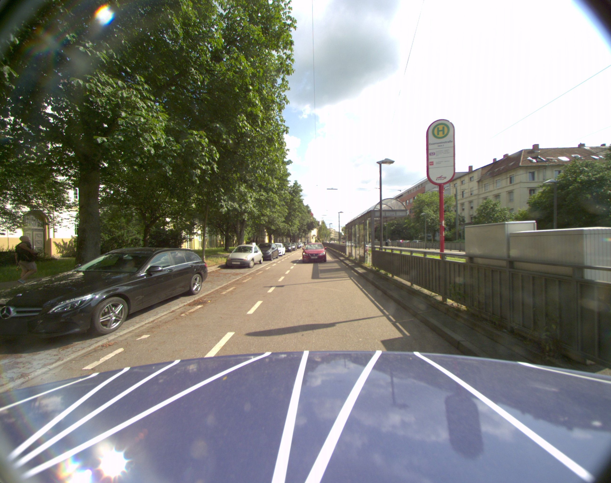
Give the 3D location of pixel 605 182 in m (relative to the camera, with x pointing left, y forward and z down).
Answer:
(-26.03, 18.66, -5.33)

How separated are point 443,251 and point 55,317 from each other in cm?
687

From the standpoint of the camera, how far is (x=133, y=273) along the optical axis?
226 inches

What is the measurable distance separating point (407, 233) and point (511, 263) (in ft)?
234

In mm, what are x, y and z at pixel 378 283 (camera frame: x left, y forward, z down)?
(-2512, 7490, 1379)

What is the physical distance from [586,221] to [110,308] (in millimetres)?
34087

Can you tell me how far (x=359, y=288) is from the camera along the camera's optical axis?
740 cm

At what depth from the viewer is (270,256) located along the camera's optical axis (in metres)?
18.1

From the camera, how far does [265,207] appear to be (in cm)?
2480

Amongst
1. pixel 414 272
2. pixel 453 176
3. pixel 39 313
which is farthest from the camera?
pixel 414 272

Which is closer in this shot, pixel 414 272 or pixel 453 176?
pixel 453 176

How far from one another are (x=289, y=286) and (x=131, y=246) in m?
26.6

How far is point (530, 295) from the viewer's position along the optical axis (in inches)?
97.6

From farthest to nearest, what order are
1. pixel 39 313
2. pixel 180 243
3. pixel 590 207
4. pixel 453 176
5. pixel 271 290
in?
pixel 180 243 > pixel 590 207 > pixel 271 290 > pixel 453 176 > pixel 39 313

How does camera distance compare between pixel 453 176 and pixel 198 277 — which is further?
pixel 198 277

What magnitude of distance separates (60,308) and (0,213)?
21.9 meters

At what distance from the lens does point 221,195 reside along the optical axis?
1328 centimetres

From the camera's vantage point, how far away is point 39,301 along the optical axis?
3347 mm

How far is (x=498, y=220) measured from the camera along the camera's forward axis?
26320 mm

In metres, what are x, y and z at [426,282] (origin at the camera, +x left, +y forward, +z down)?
(-2.70, 4.85, 0.88)

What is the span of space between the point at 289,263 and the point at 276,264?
1255 mm

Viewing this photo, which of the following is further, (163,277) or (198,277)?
(198,277)

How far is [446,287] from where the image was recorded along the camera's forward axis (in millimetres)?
4027
